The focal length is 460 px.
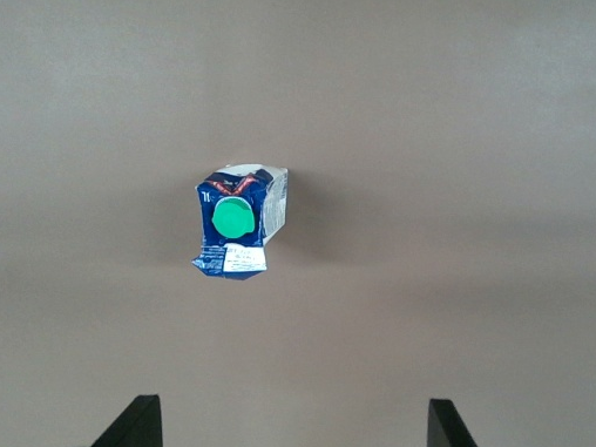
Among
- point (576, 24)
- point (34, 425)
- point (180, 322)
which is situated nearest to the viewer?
point (576, 24)

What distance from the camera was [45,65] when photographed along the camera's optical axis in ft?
1.786

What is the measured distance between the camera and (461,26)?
1.679 feet

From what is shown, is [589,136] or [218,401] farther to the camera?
[218,401]

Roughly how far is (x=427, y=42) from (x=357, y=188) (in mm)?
184

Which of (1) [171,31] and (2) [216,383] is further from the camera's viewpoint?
(2) [216,383]

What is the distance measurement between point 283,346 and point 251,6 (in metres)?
0.418

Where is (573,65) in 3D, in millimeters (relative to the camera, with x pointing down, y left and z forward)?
(-185, -321, 513)

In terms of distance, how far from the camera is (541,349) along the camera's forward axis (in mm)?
592

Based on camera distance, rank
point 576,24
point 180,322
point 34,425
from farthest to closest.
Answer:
point 34,425 → point 180,322 → point 576,24

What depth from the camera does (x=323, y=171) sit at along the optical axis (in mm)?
555

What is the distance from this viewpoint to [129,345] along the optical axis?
61.7cm

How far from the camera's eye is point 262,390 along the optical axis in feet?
2.044

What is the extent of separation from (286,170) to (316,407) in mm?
332

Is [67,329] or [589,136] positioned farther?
[67,329]

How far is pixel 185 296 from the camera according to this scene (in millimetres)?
598

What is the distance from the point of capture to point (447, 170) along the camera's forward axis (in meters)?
0.547

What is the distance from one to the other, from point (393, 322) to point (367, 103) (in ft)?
0.922

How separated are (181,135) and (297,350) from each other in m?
0.312

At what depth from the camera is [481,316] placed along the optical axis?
0.585 meters

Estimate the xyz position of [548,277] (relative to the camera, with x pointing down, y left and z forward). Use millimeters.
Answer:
(70, -328, 569)

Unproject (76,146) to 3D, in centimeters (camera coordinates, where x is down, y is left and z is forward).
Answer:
(-9.2, 26.3, 56.3)

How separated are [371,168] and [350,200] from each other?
0.152ft
